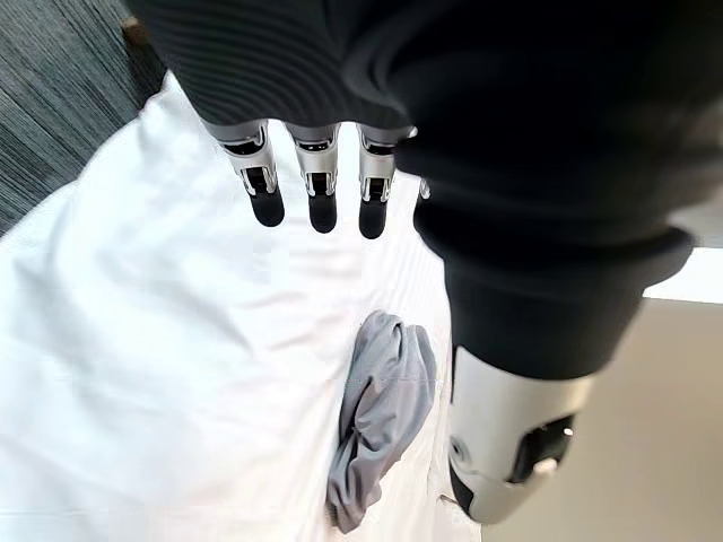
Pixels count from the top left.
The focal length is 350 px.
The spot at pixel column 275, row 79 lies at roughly 7.0 centimeters from the camera.
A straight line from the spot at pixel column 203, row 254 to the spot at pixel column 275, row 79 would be 21.8 centimeters long.
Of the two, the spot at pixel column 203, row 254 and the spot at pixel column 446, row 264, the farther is the spot at pixel column 203, row 254.
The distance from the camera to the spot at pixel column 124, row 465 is 18.9 centimeters.
